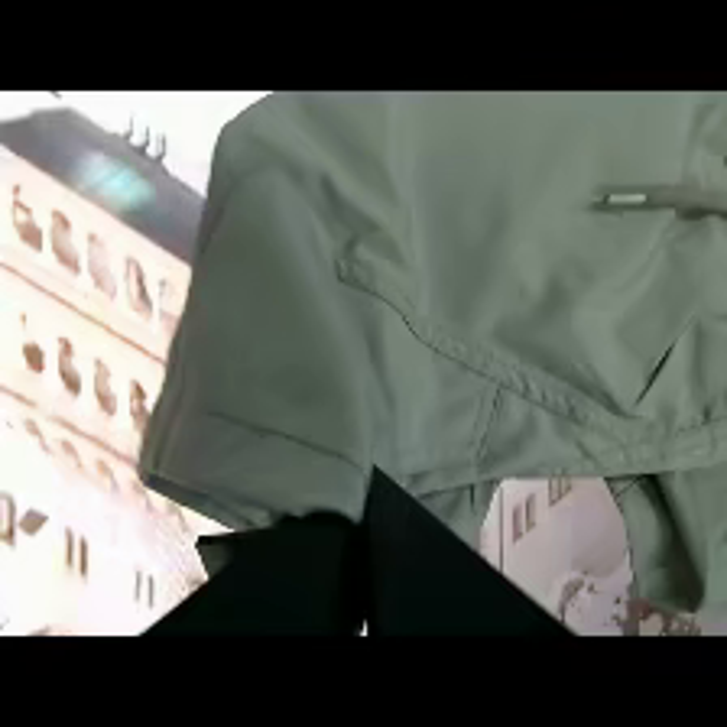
The spot at x=147, y=527 lies at roughly 0.253 metres from the camera.
The distance from the spot at x=196, y=206 to the spot at x=128, y=163 is 0.025 metres.
The camera is separated from the spot at x=73, y=368 by 0.245 metres.
The z-distance from the camera to the spot at x=128, y=163 is 0.250 metres.
From the viewpoint of this photo, the spot at x=196, y=206 is 0.260 metres away.
The segment joining the spot at x=73, y=368 and the spot at x=102, y=585 has a length of 0.070 metres.
Along the camera's viewing axis, the spot at x=30, y=384 is 0.240 metres out.
